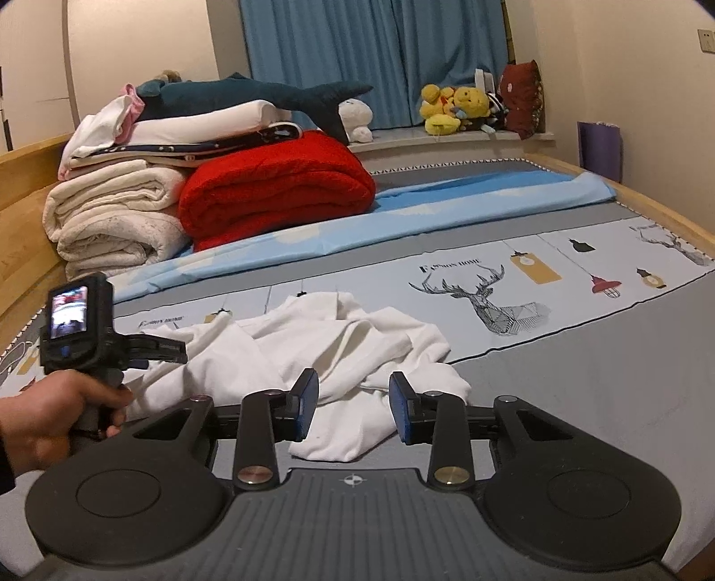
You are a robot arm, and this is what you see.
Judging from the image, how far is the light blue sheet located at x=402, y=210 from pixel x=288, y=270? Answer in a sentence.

My estimate is 36.5 centimeters.

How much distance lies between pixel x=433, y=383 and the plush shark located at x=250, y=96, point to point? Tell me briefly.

~104.6 centimeters

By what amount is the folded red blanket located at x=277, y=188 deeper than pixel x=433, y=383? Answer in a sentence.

It's 52.6 centimeters farther away.

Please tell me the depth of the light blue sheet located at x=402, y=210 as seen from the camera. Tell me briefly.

About 89.9 centimeters from the camera.

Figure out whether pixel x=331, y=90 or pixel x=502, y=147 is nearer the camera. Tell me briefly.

Should be pixel x=331, y=90.

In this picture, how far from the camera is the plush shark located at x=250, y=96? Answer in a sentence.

The camera is 92.5 centimeters from the plush shark located at x=250, y=96.

